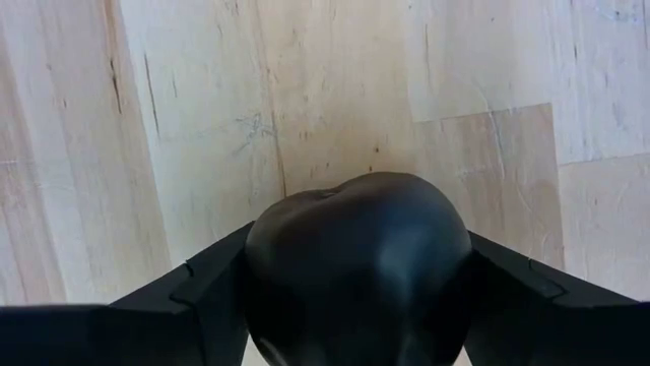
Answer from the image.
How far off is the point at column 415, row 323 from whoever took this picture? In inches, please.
2.5
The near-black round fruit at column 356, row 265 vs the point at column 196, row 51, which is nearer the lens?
near-black round fruit at column 356, row 265
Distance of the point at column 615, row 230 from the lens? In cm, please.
10.2
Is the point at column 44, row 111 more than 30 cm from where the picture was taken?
no
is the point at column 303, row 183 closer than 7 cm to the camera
no
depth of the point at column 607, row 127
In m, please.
0.099
